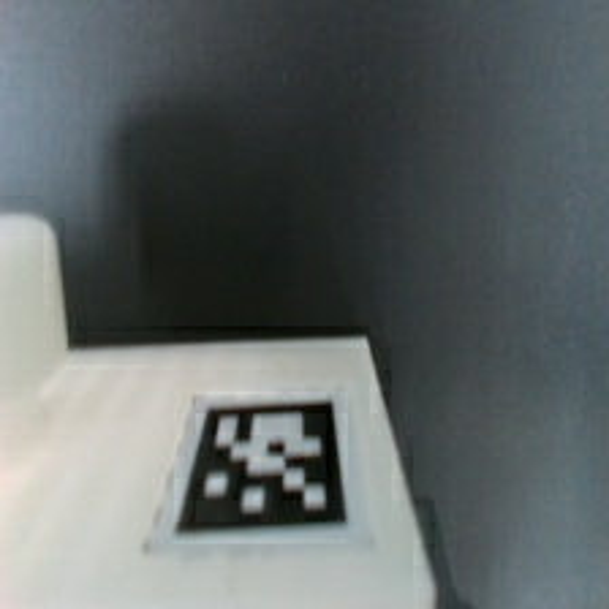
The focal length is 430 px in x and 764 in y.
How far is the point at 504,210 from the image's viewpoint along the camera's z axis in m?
0.081

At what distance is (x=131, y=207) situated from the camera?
0.080 meters

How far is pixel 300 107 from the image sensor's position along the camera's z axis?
78 millimetres

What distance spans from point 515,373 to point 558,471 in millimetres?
16

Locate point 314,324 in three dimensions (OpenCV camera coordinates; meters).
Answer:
(0.001, 0.003, 0.084)

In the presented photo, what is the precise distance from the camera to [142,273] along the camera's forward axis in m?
0.082

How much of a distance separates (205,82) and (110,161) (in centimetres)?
2.0

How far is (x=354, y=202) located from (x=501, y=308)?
3.1 centimetres

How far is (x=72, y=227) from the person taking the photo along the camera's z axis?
81mm

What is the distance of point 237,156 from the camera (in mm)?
79

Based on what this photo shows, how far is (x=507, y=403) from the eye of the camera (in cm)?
8.7

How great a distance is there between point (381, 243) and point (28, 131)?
0.066m

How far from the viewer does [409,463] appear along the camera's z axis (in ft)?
0.290

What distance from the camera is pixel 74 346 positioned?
84mm

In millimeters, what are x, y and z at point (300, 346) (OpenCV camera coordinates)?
(-2, 5, 83)

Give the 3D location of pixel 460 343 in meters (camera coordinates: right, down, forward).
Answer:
(0.030, 0.005, 0.085)

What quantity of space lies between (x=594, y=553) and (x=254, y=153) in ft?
0.281
